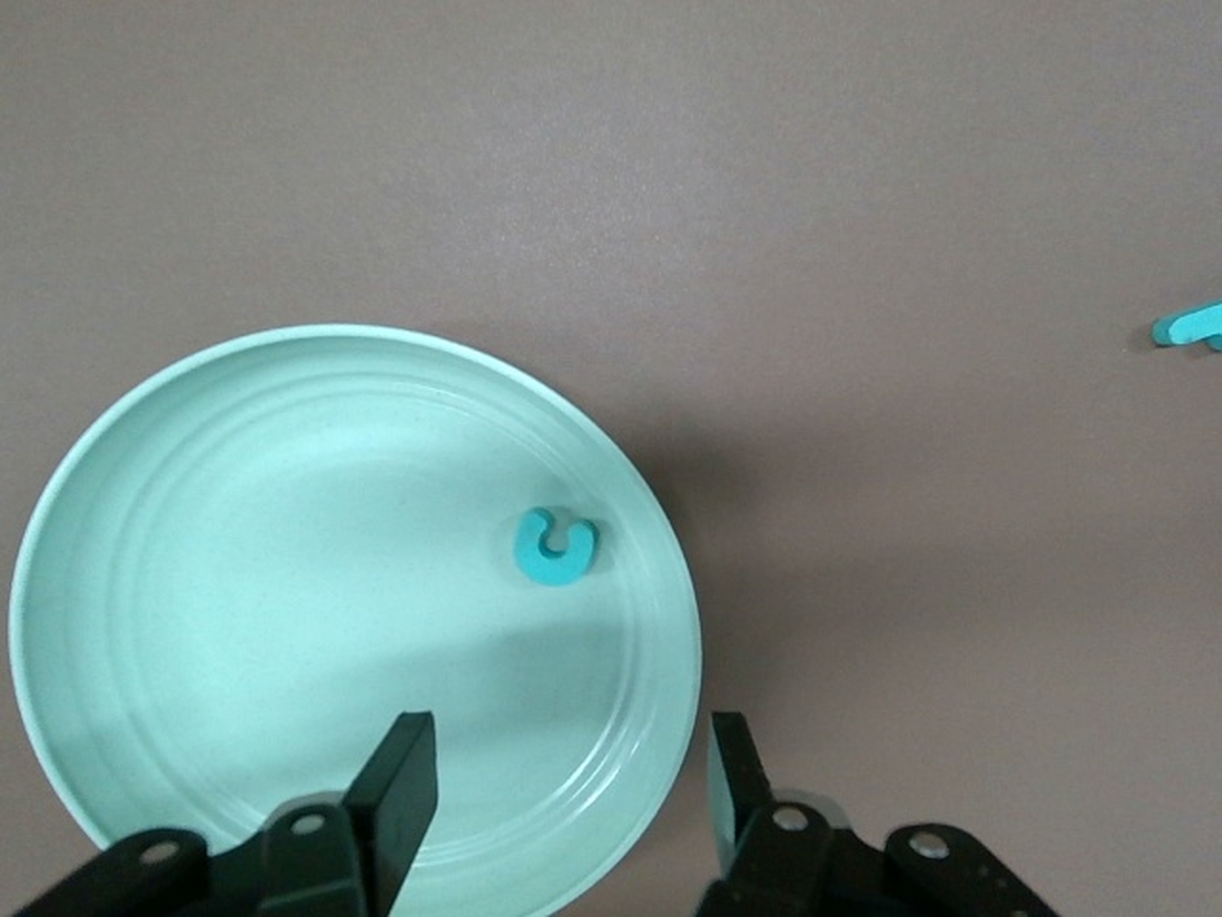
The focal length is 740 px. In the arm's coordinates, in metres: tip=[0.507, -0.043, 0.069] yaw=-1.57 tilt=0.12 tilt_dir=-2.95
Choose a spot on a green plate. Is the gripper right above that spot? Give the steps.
Green plate: at (264, 564)
Going straight down, the gripper lands at: (578, 617)
Gap right in the image ≈ -0.098 m
Gap up in the image ≈ 0.019 m
Image right, in the arm's axes = (cos(yaw), sin(yaw)) = (cos(-1.57), sin(-1.57)) = (0.001, -1.000)
Image up, in the arm's axes = (-sin(yaw), cos(yaw)) = (1.000, 0.001)
Move = gap right × image right + gap up × image up = -0.098 × (0.001, -1.000) + 0.019 × (1.000, 0.001) = (0.019, 0.098) m
Target = tip + move = (0.507, -0.043) + (0.019, 0.098) = (0.526, 0.055) m
Length of the move = √(0.019² + 0.098²) = 0.100 m
Lined up (within 0.02 m)? 0.100 ≥ 0.02, so no
